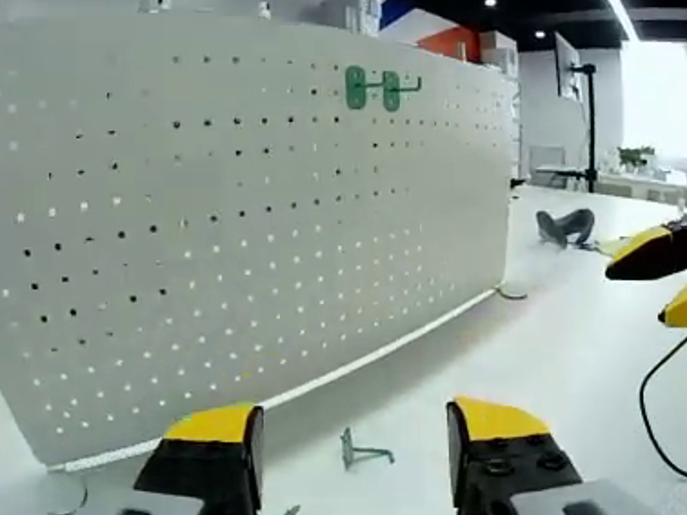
the point at (300, 35) distance to camera (centimetres): 30.4
the point at (358, 191) distance to camera (centimetres): 39.0
the point at (184, 257) distance to camera (centimetres): 28.9
the point at (384, 415) distance to camera (centimetres): 36.1
the point at (37, 348) distance to camera (centimetres): 22.0
the point at (269, 472) distance to camera (centimetres): 29.0
depth at the point at (638, 226) (centimetres): 101.0
